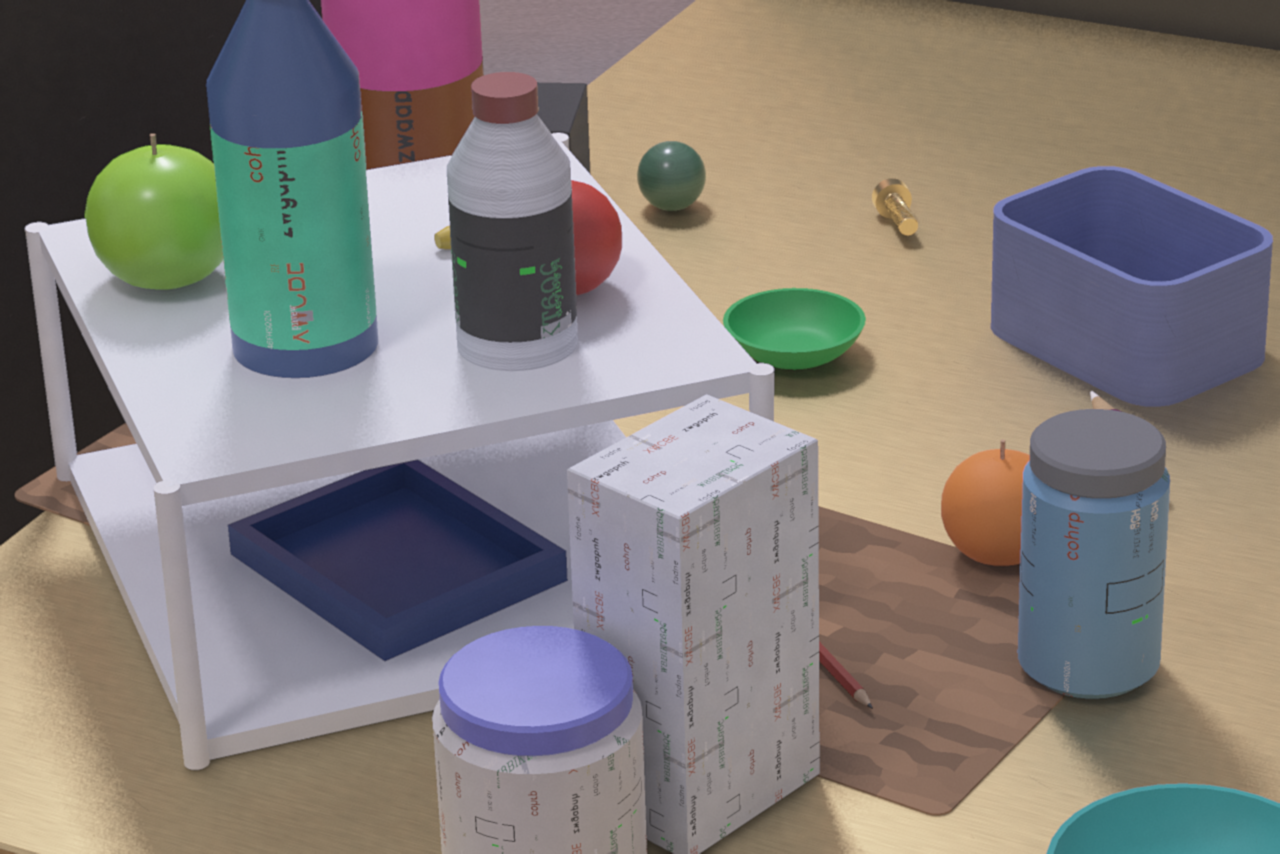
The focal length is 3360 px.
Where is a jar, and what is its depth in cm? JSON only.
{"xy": [1093, 553], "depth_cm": 153.1}
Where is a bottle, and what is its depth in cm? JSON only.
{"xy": [511, 232], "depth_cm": 153.3}
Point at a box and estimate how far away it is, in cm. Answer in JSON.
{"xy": [707, 608], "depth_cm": 142.2}
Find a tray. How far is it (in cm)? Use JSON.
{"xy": [397, 556], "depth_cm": 168.1}
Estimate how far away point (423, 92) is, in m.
1.851
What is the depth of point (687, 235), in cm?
203.7
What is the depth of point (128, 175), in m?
1.620
